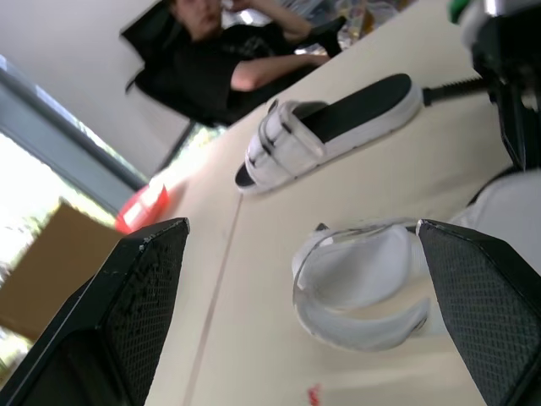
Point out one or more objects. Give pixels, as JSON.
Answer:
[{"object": "person", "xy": [228, 59]}, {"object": "loose strap", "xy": [363, 278]}]

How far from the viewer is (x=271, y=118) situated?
1.246 ft

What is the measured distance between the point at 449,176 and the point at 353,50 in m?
0.354

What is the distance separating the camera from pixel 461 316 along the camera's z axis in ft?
0.261

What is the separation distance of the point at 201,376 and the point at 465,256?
0.873 feet

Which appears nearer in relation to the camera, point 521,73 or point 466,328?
point 466,328

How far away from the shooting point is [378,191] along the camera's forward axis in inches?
11.38

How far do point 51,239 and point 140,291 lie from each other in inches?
19.55

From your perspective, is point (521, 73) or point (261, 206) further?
point (261, 206)

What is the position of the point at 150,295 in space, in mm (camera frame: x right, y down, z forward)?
(-26, 20, 72)

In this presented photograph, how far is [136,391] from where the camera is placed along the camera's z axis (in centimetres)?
6.7

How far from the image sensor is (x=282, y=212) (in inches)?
14.18

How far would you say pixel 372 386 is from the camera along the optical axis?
0.186 m

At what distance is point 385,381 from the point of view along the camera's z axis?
18.3 centimetres

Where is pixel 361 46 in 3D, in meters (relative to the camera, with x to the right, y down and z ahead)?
(0.139, -0.244, 0.514)

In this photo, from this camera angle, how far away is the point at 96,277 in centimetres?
6.3
